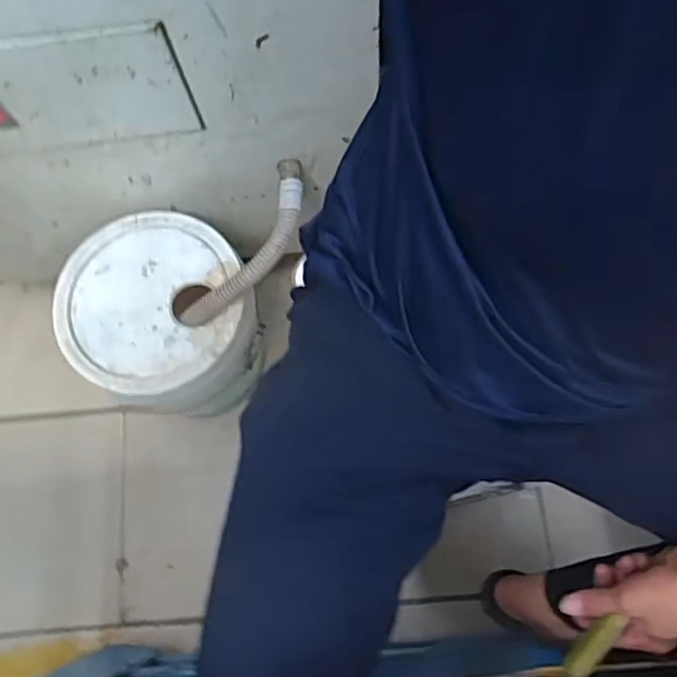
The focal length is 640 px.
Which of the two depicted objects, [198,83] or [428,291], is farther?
[198,83]

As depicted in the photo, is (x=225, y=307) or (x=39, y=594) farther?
(x=39, y=594)

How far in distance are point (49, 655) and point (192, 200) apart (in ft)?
2.79

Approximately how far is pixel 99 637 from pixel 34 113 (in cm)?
89.8

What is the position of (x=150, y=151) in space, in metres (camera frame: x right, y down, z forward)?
(-0.268, -0.267, 0.896)

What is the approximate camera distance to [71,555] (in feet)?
3.96

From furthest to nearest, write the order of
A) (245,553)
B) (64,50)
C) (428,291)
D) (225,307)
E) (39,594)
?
(39,594) > (225,307) > (64,50) > (245,553) > (428,291)

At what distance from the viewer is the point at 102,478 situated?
1239 mm

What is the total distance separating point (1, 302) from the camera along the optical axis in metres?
1.32

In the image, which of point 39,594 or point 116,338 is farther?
point 39,594

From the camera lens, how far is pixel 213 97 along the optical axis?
80.6 centimetres

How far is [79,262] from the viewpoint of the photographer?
1.00m

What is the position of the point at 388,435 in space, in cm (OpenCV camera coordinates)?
(4.0, 7.9, 52.4)

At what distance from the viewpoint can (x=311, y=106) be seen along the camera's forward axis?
83.4cm

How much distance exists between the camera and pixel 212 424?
4.304 ft

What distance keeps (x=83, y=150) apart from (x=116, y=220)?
164 millimetres

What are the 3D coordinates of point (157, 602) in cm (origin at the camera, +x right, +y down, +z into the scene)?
(-33.3, 48.6, 117.8)

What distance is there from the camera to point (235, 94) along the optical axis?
803mm

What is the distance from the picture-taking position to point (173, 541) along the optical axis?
122.1cm

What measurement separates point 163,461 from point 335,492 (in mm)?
820

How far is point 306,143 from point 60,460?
787 millimetres

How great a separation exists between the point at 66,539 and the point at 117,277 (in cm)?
55.2

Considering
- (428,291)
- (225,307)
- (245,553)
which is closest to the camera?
(428,291)
